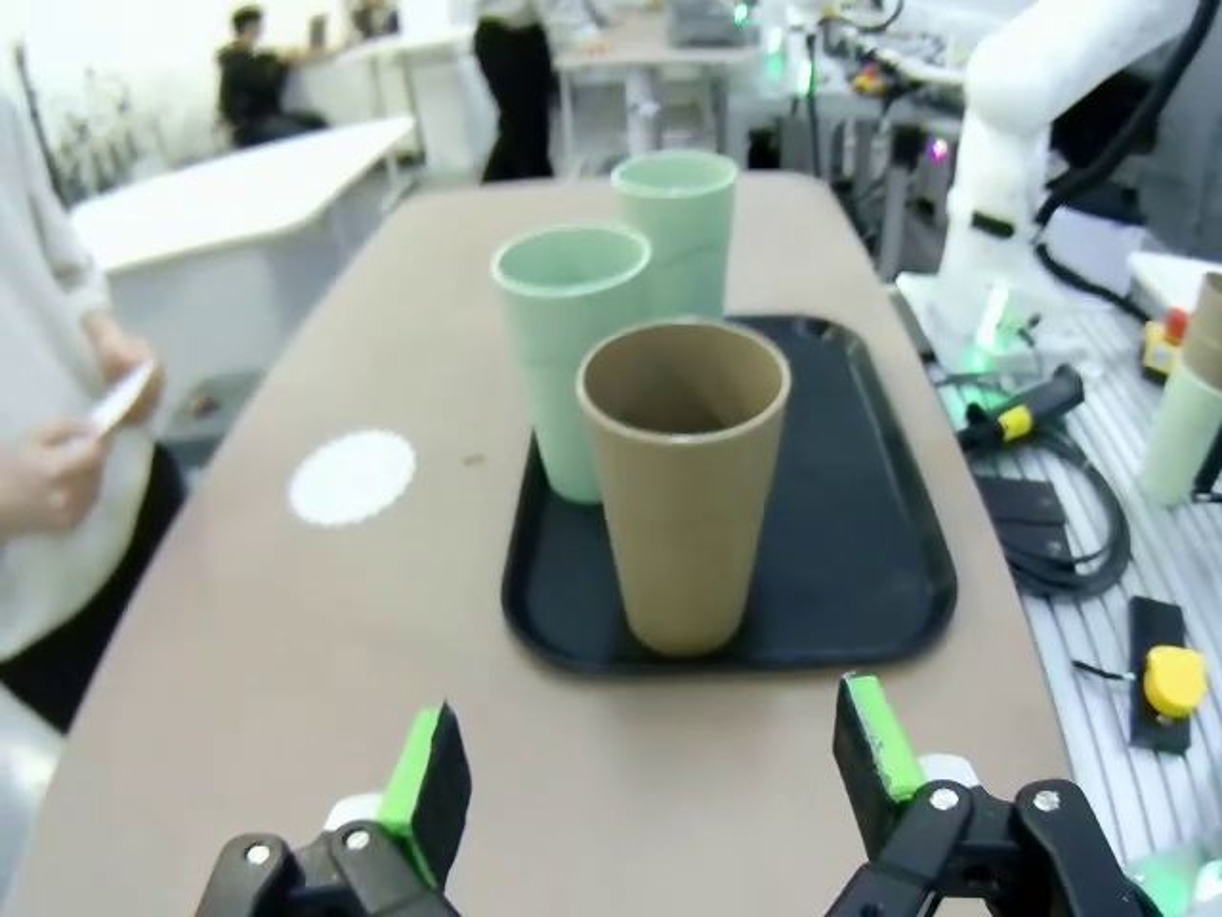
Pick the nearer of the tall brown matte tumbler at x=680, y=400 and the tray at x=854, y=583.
the tall brown matte tumbler

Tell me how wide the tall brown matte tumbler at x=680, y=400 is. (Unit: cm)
7.4 cm

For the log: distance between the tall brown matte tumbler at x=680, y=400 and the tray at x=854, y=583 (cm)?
16.1 cm

